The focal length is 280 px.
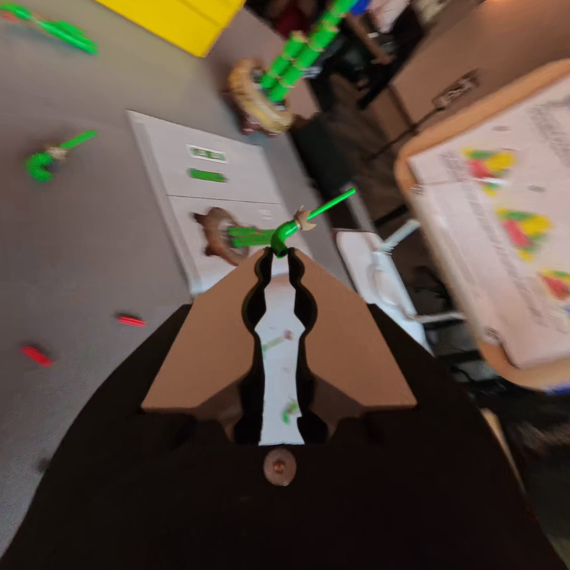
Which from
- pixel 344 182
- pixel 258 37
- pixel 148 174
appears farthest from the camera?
pixel 258 37

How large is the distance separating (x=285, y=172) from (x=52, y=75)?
276 millimetres

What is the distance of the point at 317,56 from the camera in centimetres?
228.0

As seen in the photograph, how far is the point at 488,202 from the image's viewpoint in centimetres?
32.9

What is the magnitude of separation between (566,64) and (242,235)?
41.6 cm

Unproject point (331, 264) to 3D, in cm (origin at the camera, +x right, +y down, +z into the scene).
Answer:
(7.1, -3.3, 41.1)

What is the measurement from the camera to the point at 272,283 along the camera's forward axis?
0.30 metres

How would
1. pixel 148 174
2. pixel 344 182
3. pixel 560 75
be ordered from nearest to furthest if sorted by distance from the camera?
pixel 148 174 < pixel 560 75 < pixel 344 182

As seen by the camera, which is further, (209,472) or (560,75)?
(560,75)

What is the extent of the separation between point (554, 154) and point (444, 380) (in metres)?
0.39

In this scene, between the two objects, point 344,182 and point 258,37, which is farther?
point 258,37

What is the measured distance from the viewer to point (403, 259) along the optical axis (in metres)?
2.72

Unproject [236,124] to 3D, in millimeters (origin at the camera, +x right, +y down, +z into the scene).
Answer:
(-67, -226, 378)

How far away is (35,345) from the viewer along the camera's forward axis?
6.31 inches

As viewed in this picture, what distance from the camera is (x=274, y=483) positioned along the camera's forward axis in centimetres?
5.2

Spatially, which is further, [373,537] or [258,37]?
[258,37]

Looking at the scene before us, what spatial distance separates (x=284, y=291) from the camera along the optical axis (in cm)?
30.5

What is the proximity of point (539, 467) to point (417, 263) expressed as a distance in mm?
2989

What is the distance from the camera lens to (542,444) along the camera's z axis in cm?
24.9

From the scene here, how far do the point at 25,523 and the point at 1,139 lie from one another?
245 millimetres

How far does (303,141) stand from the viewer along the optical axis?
1.560 ft

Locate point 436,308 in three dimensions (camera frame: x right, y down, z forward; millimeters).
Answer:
(1430, 211, 2619)

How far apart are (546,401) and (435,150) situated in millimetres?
298
